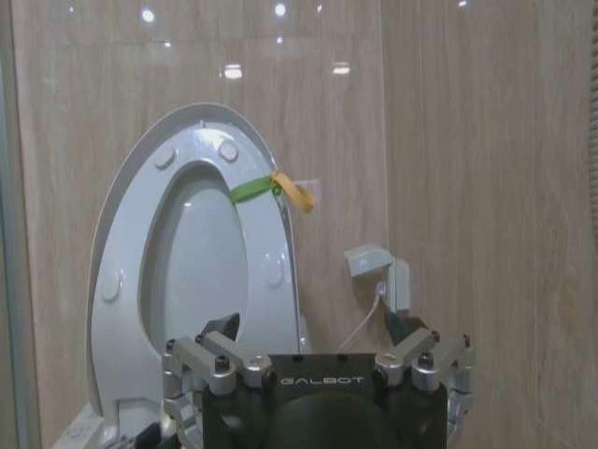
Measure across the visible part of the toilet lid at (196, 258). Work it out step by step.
Actual size ≈ 37.7 cm
Opposite edges: (90, 267), (292, 250)
Size in pixels = √((292 − 90)² + (267 − 250)²) = 203 px
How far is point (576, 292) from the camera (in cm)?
33.2
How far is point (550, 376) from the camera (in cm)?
36.8
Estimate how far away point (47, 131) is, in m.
0.866
